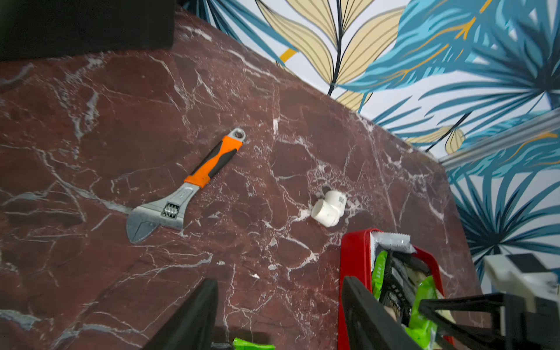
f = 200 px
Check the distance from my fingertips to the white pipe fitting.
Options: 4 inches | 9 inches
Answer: 9 inches
